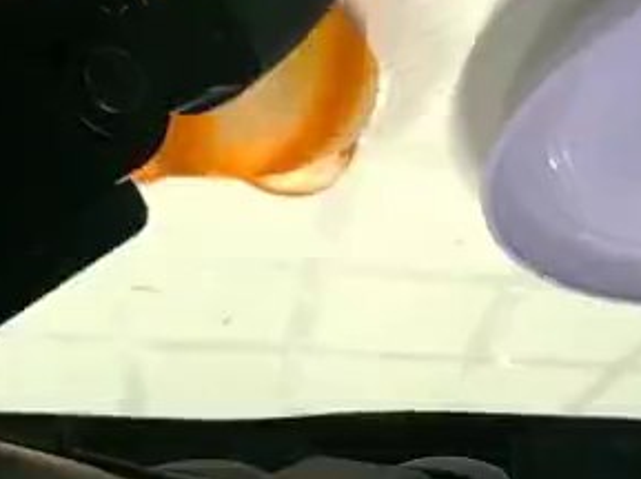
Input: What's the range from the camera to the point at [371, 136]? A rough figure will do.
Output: Around 11 in
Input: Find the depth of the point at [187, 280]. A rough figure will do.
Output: Around 15 in
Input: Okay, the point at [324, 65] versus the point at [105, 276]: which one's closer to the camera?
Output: The point at [324, 65]
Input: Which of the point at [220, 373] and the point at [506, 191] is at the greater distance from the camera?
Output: The point at [220, 373]
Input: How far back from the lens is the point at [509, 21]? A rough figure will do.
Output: Around 10 in
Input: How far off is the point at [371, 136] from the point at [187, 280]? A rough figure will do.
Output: Around 5 in
